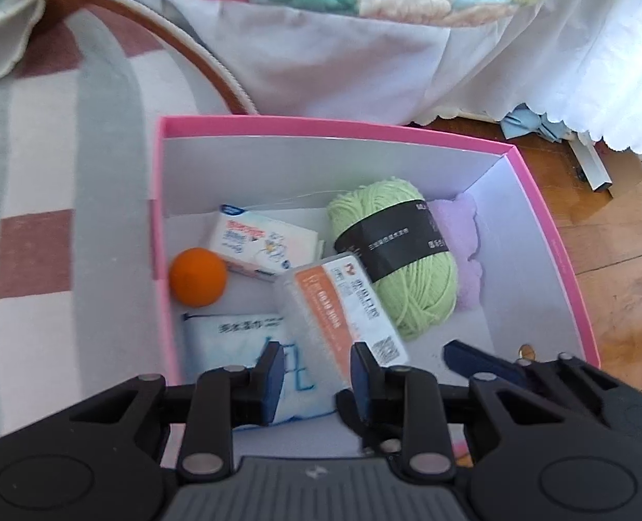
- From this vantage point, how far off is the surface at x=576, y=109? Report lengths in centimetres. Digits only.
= 35.7
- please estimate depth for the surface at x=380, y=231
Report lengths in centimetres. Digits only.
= 26.3
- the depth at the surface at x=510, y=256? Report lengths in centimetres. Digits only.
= 32.1
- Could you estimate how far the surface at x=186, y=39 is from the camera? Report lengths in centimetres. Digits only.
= 22.0
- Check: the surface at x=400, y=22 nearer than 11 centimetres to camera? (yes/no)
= No.
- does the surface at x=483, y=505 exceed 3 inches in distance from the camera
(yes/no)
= No.
